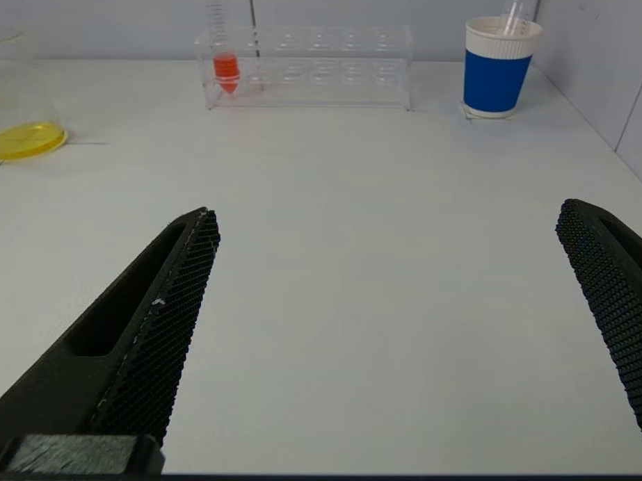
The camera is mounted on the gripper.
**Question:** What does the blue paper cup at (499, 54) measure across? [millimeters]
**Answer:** 64

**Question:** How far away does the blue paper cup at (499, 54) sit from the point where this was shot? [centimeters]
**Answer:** 45.2

